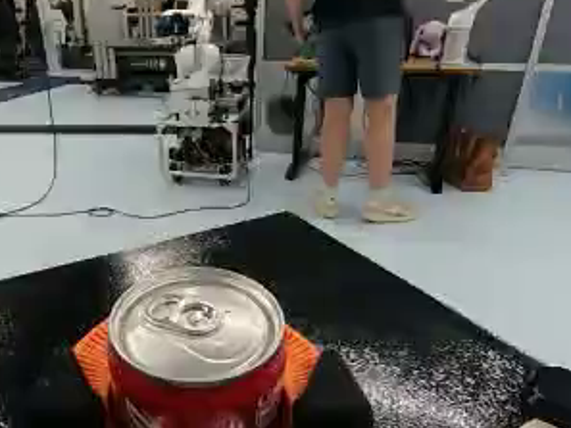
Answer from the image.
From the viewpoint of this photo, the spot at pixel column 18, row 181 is 2872 mm away.
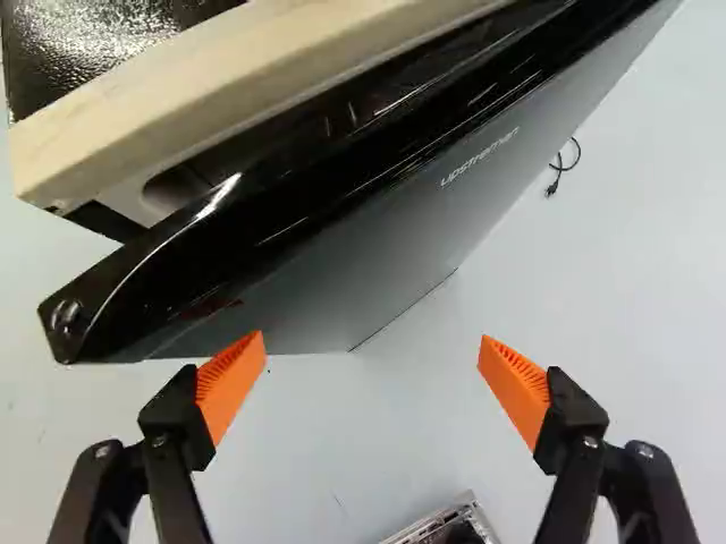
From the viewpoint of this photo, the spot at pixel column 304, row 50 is 135 mm away.
